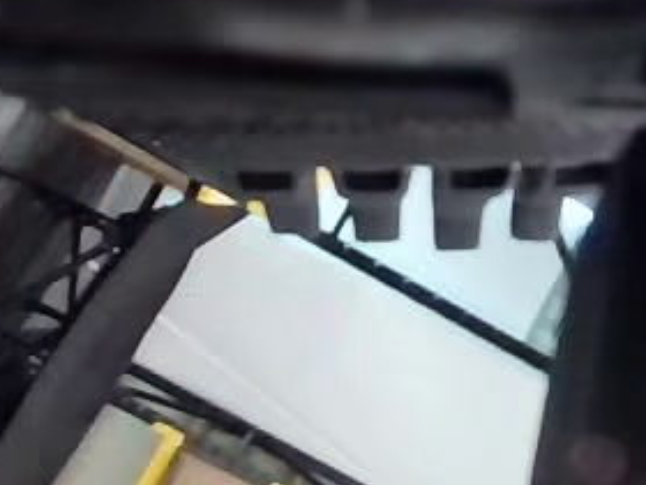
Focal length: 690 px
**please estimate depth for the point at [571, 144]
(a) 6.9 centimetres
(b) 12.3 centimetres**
a

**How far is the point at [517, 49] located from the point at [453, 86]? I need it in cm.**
0.6 centimetres.

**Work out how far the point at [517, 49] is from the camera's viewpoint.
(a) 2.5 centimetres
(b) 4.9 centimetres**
b

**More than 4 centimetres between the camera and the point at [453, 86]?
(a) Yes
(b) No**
a

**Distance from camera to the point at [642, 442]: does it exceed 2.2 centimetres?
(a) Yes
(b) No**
a

